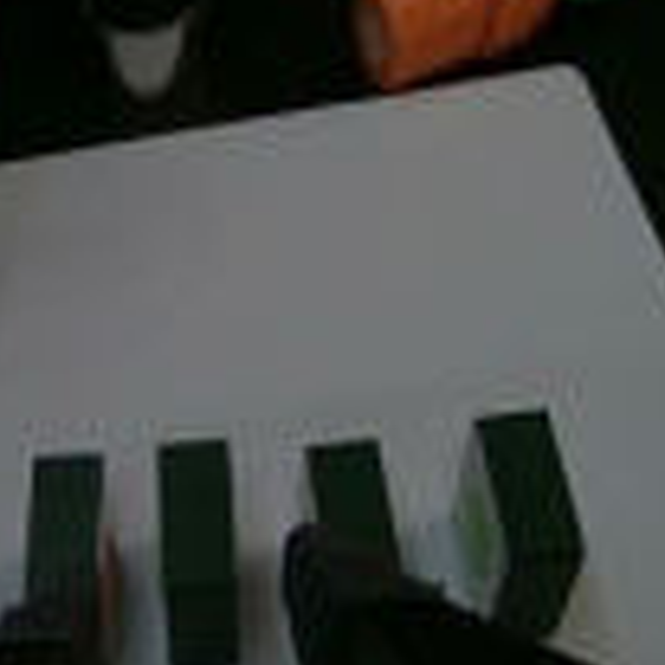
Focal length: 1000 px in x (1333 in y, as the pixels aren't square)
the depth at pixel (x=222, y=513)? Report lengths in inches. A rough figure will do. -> roughly 10 in
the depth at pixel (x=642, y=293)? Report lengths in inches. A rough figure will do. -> roughly 14 in
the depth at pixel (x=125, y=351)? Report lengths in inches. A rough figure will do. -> roughly 12 in
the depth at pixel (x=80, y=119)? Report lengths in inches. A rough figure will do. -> roughly 15 in
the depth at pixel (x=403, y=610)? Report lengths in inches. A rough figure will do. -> roughly 4 in
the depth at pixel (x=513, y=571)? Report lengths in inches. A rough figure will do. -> roughly 10 in
